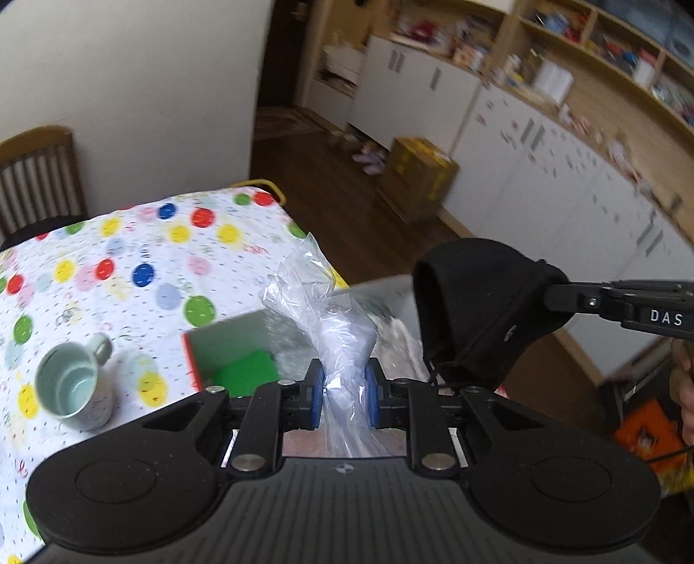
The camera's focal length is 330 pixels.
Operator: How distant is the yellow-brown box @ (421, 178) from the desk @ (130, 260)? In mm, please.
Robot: around 1620 mm
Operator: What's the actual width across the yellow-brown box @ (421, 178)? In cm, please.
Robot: around 42.0 cm
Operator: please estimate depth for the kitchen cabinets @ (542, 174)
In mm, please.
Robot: around 1413 mm
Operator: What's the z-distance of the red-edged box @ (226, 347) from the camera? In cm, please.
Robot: around 31.6 cm
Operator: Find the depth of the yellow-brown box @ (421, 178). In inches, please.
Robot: around 68.1 in
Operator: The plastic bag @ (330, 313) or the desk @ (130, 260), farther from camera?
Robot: the desk
